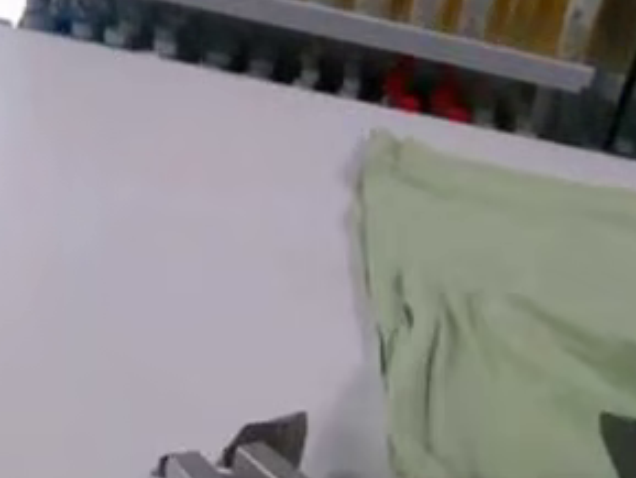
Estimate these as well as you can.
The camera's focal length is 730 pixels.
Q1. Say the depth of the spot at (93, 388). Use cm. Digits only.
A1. 25.4

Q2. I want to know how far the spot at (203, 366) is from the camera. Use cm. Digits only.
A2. 27.0

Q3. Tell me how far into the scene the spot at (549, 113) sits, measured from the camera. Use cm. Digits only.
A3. 114.0

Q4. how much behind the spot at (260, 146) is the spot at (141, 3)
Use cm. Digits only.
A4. 75.9

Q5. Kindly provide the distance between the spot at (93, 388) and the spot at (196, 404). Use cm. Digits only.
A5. 3.4

